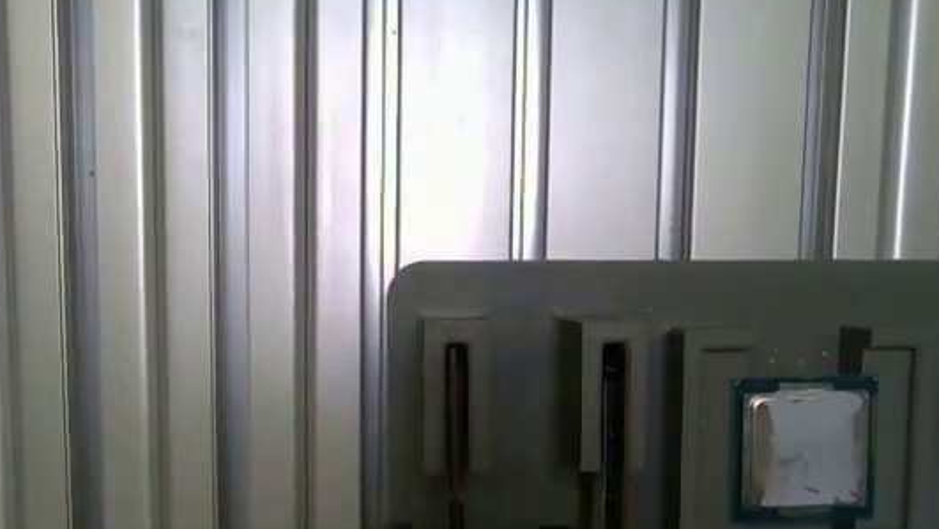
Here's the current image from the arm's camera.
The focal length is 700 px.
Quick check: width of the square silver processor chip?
Somewhere near 3.2 centimetres.
